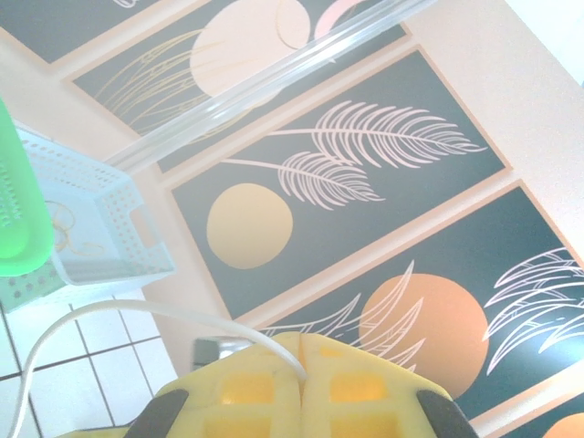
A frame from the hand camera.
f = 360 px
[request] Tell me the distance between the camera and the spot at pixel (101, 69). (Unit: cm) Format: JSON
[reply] {"estimate_cm": 57.0}
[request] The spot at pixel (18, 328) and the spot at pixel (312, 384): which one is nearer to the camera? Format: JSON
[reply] {"estimate": "spot at pixel (312, 384)"}
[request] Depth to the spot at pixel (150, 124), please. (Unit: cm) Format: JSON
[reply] {"estimate_cm": 74.3}
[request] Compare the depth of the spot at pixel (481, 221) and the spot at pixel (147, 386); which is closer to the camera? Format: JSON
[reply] {"estimate": "spot at pixel (147, 386)"}
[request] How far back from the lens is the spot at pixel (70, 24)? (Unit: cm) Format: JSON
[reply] {"estimate_cm": 48.3}
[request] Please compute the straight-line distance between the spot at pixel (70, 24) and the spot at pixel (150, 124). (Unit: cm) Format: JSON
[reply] {"estimate_cm": 26.8}
